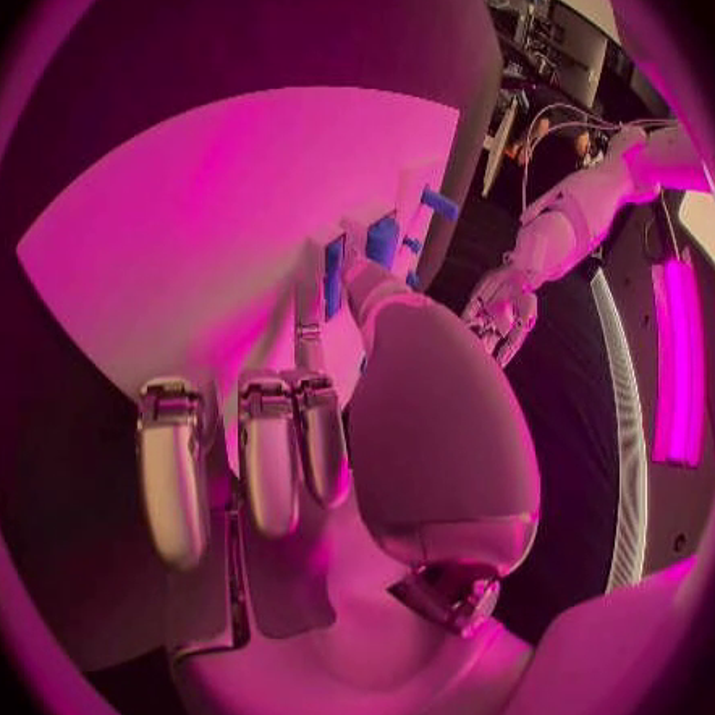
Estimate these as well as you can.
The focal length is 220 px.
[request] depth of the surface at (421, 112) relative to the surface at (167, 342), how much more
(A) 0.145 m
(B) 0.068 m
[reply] (B) 0.068 m
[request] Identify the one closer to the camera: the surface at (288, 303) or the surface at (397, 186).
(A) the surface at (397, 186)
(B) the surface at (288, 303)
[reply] (B) the surface at (288, 303)
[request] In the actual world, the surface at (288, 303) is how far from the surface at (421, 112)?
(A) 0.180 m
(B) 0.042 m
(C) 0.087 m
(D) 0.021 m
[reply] (A) 0.180 m
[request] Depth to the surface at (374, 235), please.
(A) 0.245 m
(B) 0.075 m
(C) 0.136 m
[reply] (C) 0.136 m
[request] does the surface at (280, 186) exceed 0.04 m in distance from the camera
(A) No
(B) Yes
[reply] (B) Yes
